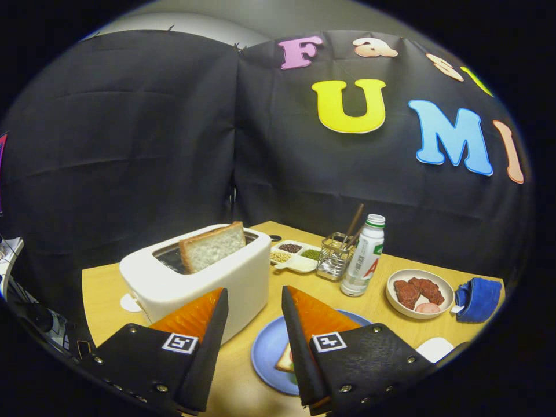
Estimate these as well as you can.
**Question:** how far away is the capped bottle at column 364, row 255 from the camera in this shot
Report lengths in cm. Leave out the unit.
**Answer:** 33.4

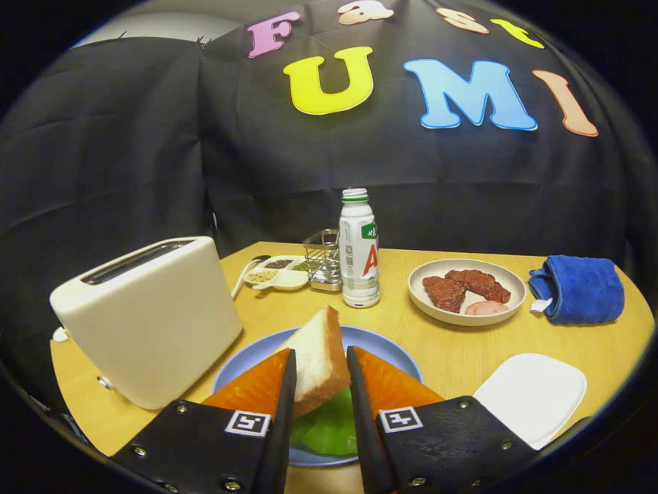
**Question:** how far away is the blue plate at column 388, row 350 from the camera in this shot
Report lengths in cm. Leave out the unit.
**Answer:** 22.4

